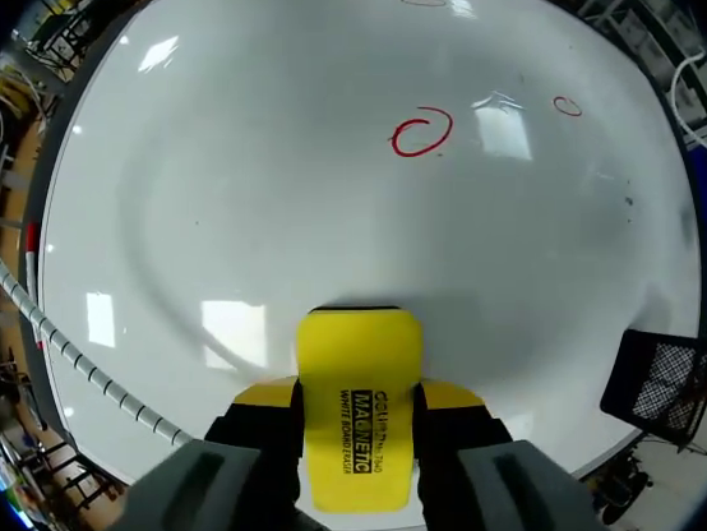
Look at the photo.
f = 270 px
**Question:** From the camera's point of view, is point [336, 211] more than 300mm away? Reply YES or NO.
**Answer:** NO

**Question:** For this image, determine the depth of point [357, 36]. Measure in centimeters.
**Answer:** Looks like 14cm.

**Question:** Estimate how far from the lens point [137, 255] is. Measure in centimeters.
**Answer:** Roughly 13cm from the viewpoint.

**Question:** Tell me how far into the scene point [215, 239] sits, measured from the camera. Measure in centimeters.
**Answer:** About 13cm.

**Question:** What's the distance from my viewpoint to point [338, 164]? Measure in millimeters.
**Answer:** It's about 132mm away.

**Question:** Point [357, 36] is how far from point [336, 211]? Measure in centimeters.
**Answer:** They're about 14cm apart.

